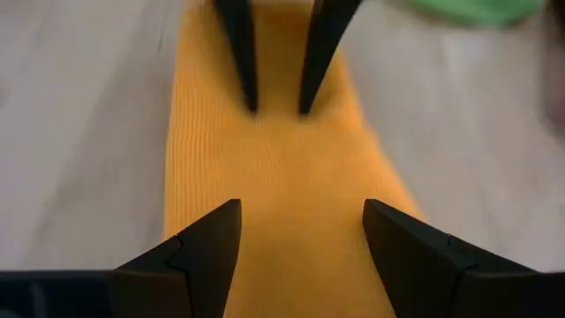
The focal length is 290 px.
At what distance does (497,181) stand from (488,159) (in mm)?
16

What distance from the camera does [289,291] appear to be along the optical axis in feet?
0.361

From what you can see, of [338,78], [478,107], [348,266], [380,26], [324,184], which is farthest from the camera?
[380,26]

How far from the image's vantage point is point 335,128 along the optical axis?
0.156 meters

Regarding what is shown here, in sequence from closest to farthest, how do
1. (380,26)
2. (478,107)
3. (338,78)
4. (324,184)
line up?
(324,184) → (338,78) → (478,107) → (380,26)

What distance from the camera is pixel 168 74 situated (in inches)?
7.01

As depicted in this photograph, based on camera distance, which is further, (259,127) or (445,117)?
(445,117)

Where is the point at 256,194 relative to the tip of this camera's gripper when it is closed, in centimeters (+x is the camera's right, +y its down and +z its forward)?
(-2.1, -0.3, 2.2)

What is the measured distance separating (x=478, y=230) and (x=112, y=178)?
196 millimetres

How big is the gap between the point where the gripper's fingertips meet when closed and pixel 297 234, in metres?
0.018

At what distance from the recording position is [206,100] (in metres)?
0.150

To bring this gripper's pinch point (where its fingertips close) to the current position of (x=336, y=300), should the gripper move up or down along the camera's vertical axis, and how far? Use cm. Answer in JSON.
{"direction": "down", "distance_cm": 3.5}

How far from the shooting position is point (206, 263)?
0.068 metres

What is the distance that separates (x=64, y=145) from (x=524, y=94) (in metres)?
0.314

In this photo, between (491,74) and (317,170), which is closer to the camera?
(317,170)

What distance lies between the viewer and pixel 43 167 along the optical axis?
139mm

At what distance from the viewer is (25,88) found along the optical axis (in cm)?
15.8

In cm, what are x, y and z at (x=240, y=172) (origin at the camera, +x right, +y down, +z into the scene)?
(-1.9, 0.6, 13.7)

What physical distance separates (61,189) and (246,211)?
9.0 centimetres

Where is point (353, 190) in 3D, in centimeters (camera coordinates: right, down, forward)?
(3.5, 1.4, 13.4)

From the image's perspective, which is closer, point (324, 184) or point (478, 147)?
point (324, 184)

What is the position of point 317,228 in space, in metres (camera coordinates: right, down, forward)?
(0.016, 0.029, 0.123)

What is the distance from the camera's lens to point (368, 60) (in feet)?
0.697

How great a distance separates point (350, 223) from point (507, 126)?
0.160 metres

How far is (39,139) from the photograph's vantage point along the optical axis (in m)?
0.145

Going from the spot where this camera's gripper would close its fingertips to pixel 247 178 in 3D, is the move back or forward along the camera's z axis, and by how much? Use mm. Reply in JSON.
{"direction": "forward", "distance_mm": 26}

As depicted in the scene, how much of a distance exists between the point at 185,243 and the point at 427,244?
59 millimetres
